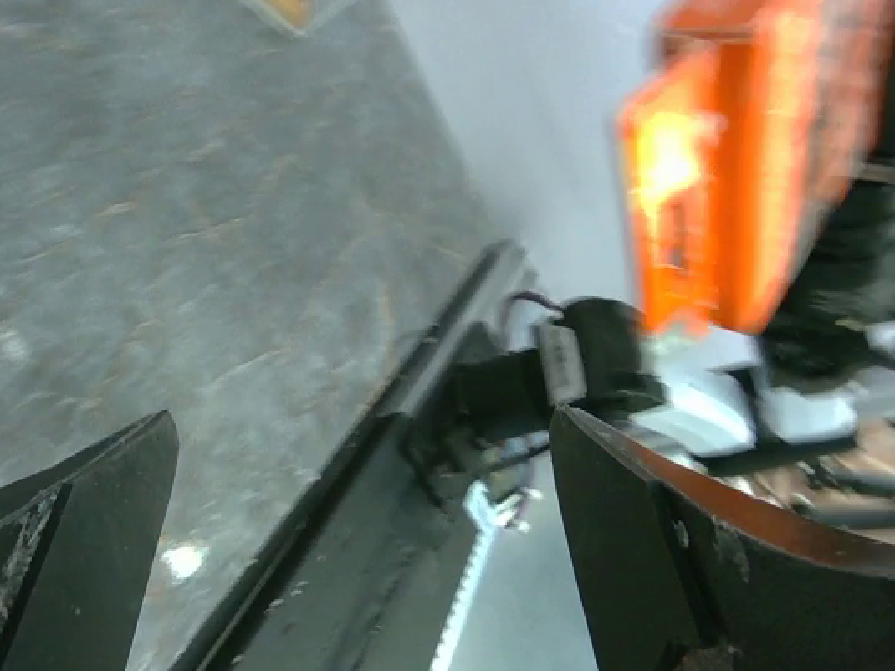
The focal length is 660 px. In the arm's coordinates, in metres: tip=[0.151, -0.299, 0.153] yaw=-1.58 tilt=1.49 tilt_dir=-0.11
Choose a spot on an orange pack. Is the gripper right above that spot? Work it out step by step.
Orange pack: at (792, 12)
Going straight down, the gripper lands at: (36, 537)
Gap right in the image ≈ 0.006 m
Gap up in the image ≈ 0.063 m
Image right, in the arm's axes = (cos(yaw), sin(yaw)) = (cos(-1.58), sin(-1.58)) = (-0.009, -1.000)
Image up, in the arm's axes = (-sin(yaw), cos(yaw)) = (1.000, -0.009)
Move = gap right × image right + gap up × image up = 0.006 × (-0.009, -1.000) + 0.063 × (1.000, -0.009) = (0.063, -0.007) m
Goal = tip + move = (0.151, -0.299) + (0.063, -0.007) = (0.214, -0.306) m
Distance to move = √(0.063² + (-0.007)²) = 0.063 m
Lined up (within 0.02 m)? 0.063 ≥ 0.02, so no
